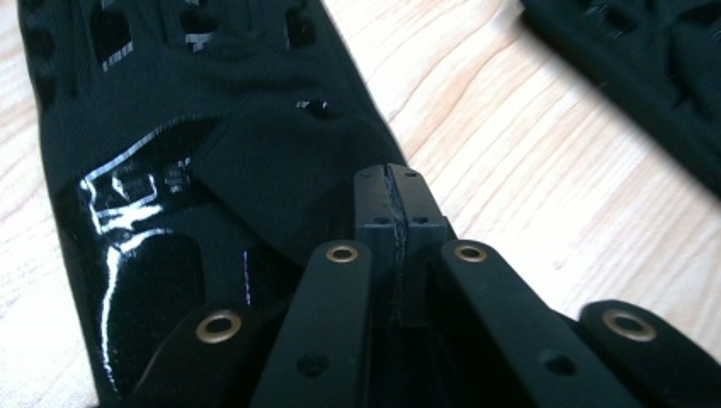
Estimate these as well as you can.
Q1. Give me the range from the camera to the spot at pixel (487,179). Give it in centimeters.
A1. 13.0 centimeters, roughly.

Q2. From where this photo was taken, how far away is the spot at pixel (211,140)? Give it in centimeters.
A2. Depth: 10.4 centimeters.

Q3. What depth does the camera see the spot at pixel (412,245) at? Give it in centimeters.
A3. 8.4 centimeters, roughly.

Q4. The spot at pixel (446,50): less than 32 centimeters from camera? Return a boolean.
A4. True

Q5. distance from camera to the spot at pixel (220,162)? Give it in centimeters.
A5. About 10.2 centimeters.

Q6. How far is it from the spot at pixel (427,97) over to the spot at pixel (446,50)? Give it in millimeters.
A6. My estimate is 26 millimeters.

